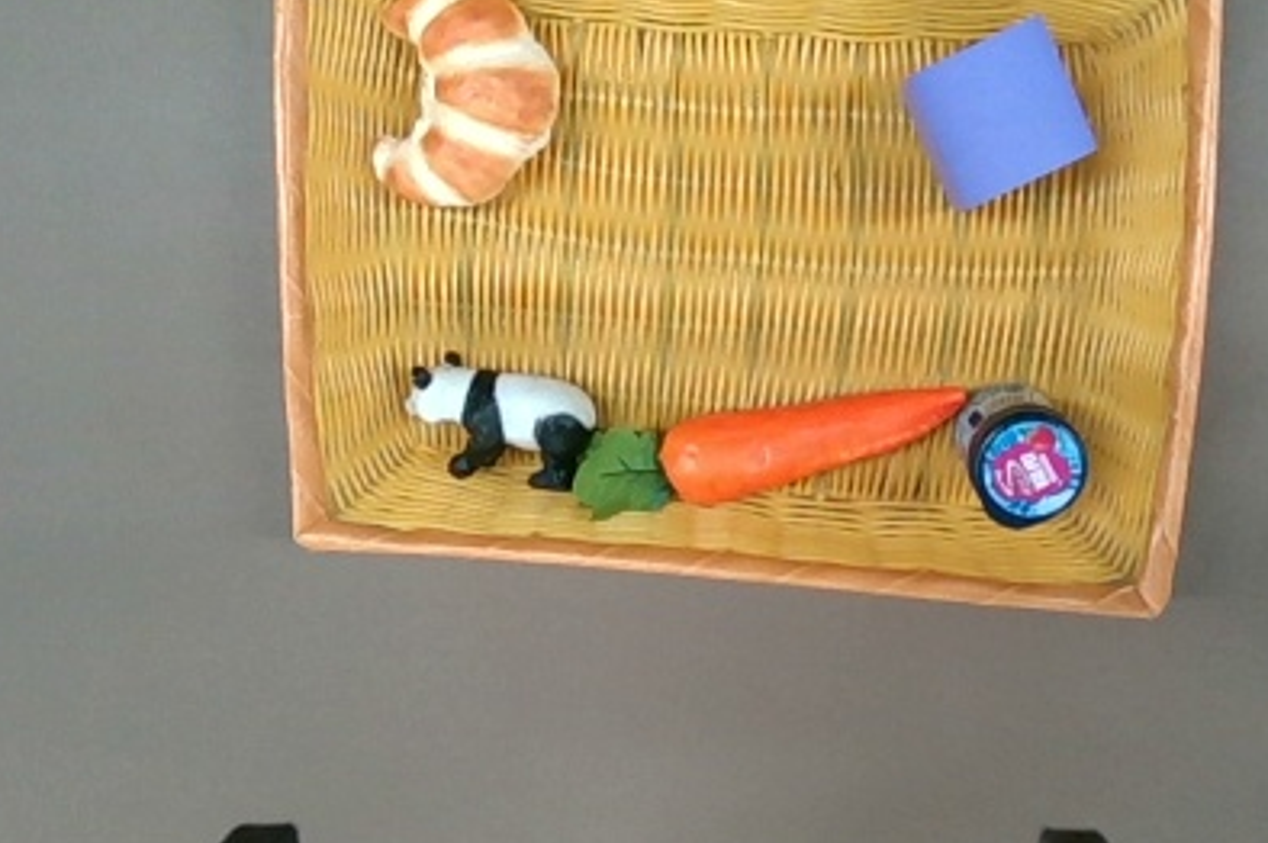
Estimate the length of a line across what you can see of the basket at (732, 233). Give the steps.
Physical size ≈ 40.0 cm
Opposite edges: (280, 229), (1206, 279)
Size in the image = √((1206 − 280)² + (279 − 229)²) = 927 px
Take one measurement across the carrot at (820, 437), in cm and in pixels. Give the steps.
Physical size ≈ 13.9 cm
Opposite edges: (663, 469), (957, 410)
Size in the image = √((957 − 663)² + (469 − 410)²) = 300 px
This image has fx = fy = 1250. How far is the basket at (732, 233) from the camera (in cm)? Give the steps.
Distance from the camera = focal length × physical size ÷ size in the image = 1250 × 40.0 ÷ 927 = 53.9 cm
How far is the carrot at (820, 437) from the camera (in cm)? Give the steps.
Distance from the camera = focal length × physical size ÷ size in the image = 1250 × 13.9 ÷ 300 = 57.9 cm
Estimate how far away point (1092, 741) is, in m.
0.62
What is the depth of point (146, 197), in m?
0.61
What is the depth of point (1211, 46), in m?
0.51
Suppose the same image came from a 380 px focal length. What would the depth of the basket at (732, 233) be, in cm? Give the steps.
Distance from the camera = focal length × physical size ÷ size in the image = 380 × 40.0 ÷ 927 = 16.4 cm
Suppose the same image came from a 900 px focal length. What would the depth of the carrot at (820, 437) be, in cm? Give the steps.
Distance from the camera = focal length × physical size ÷ size in the image = 900 × 13.9 ÷ 300 = 41.7 cm
